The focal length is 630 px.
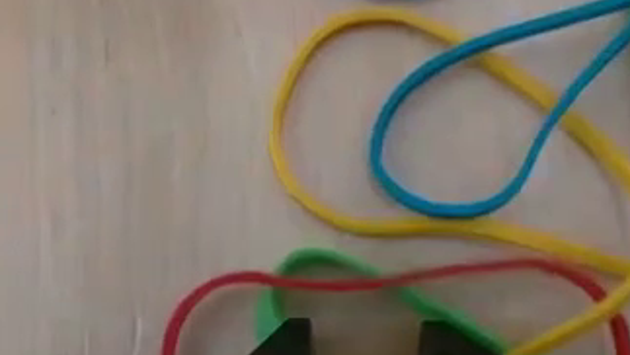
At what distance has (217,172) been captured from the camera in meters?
0.115

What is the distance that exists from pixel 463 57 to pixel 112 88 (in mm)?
64

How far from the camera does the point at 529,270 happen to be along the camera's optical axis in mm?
110

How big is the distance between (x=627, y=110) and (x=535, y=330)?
0.044 meters

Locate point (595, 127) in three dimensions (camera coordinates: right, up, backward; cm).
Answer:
(5.1, 0.9, -11.5)

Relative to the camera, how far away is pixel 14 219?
113mm

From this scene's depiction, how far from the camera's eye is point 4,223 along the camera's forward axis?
11.3 cm

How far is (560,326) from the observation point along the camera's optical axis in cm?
10.8

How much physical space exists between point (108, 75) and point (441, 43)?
62 millimetres

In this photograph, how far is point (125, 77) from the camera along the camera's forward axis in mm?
119

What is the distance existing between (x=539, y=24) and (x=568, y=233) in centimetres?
3.7

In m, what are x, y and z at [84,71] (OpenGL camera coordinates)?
(-0.043, 0.020, -0.119)

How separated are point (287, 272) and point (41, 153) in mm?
50

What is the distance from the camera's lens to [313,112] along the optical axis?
117 millimetres

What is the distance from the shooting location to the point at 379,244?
11.2 centimetres

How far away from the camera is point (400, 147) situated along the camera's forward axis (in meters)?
0.116

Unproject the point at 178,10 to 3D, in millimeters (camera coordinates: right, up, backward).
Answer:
(-26, 31, -121)

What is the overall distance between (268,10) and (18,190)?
5.6cm
